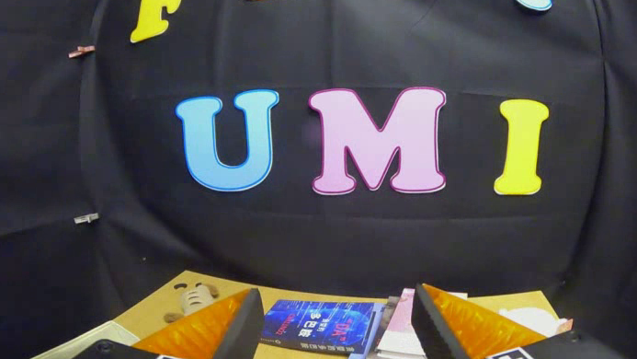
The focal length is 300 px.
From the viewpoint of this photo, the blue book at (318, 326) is 592 millimeters away.
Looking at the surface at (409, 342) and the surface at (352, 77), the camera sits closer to the surface at (409, 342).
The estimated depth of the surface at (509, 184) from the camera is 706 millimeters.
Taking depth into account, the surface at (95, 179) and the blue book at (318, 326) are 1085 millimeters apart.
